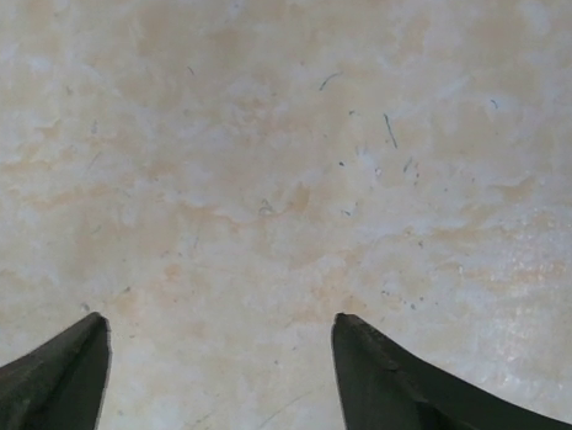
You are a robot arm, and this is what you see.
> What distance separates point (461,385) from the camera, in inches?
3.7
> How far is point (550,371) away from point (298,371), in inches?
6.5
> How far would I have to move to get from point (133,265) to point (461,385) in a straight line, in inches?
13.8
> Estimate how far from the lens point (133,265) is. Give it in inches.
16.2
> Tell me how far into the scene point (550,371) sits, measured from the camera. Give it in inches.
13.8
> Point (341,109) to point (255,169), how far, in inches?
2.9
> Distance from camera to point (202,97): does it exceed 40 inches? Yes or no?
No
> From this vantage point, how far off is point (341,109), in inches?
14.9
